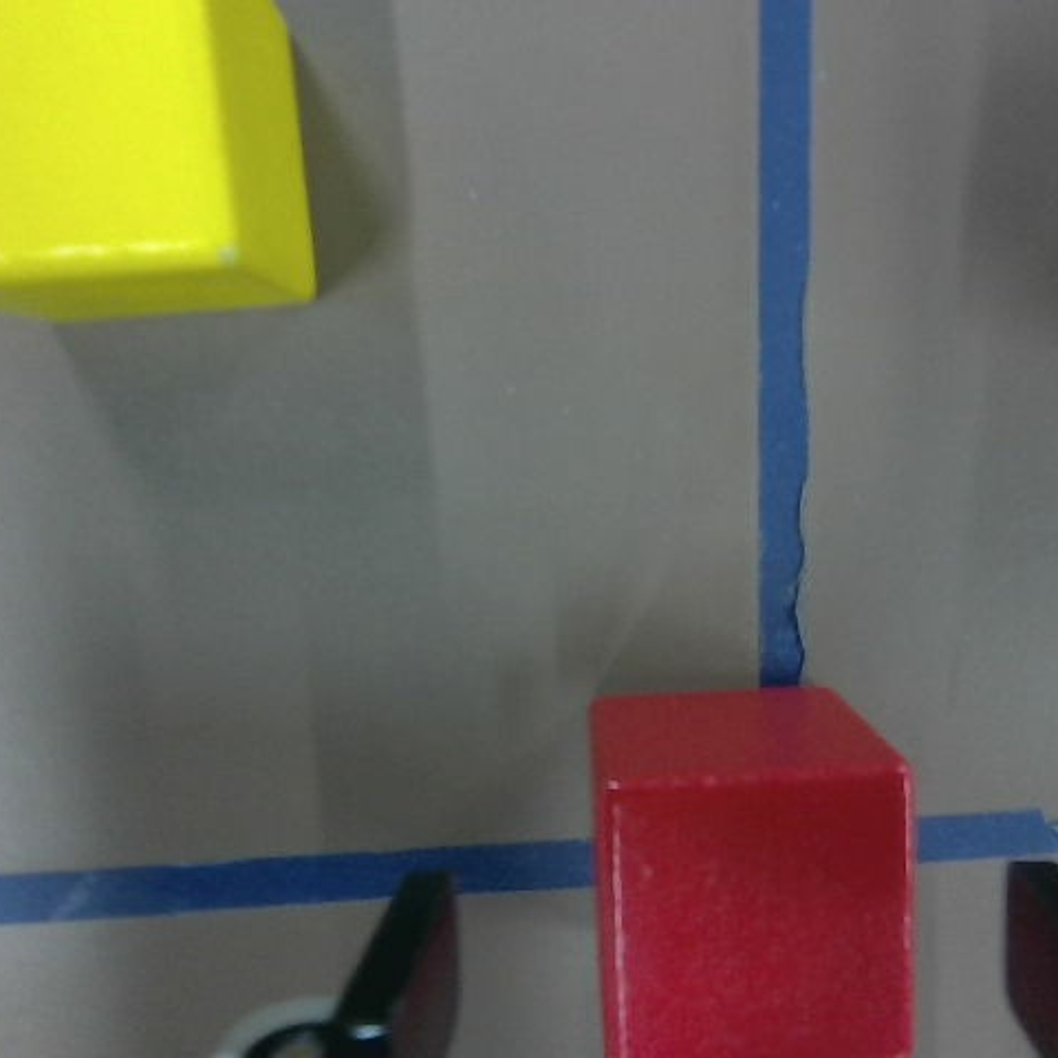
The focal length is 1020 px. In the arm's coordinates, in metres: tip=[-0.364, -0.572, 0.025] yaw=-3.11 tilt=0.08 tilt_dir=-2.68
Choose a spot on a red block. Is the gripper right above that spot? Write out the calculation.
Red block: at (750, 871)
Where the gripper would land: (724, 899)
Error right in the picture ~ 0.004 m
Error up in the picture ~ 0.005 m
Picture right, in the arm's axes = (cos(yaw), sin(yaw)) = (cos(-3.11), sin(-3.11)) = (-1.000, -0.032)
Picture up, in the arm's axes = (-sin(yaw), cos(yaw)) = (0.032, -1.000)
Move = error right * picture right + error up * picture up = 0.004 * (-1.000, -0.032) + 0.005 * (0.032, -1.000) = (-0.004, -0.005) m
New position = tip + move = (-0.364, -0.572) + (-0.004, -0.005) = (-0.368, -0.577) m
Distance to move = sqrt((-0.004)**2 + (-0.005)**2) = 0.006 m
Lined up (within 0.02 m)? 0.006 < 0.02, so yes
